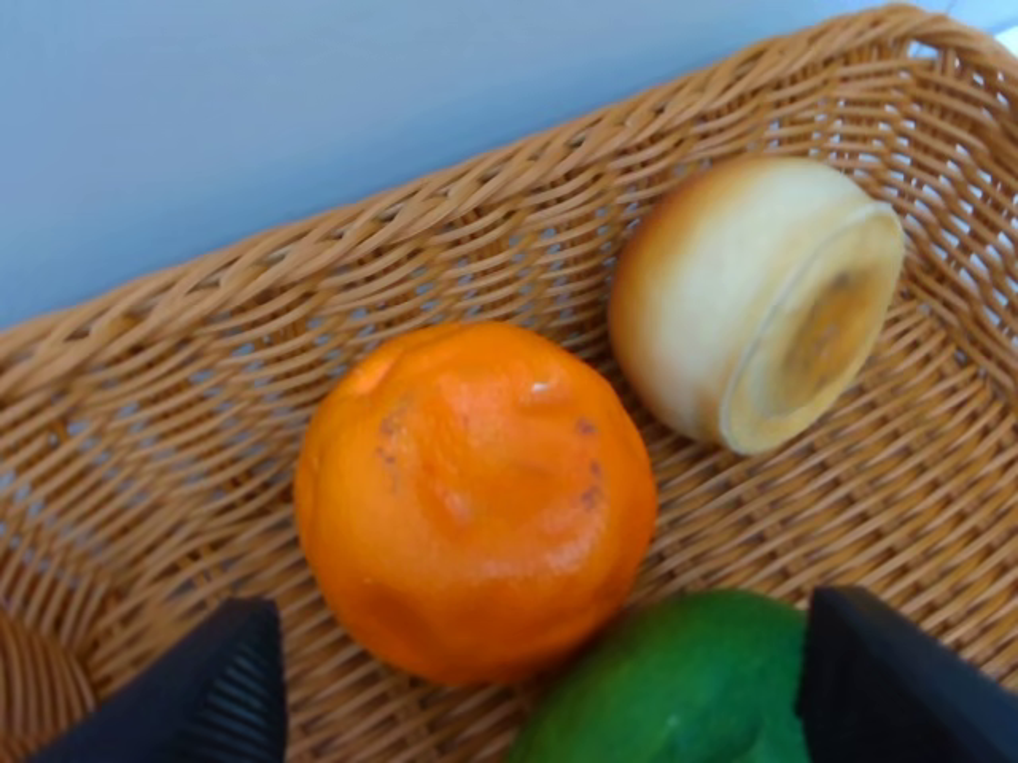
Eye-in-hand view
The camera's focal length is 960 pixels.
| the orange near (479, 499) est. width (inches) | 3 |
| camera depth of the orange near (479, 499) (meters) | 0.18 |
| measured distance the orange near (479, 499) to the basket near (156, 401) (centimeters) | 7 |
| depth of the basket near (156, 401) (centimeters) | 20 |
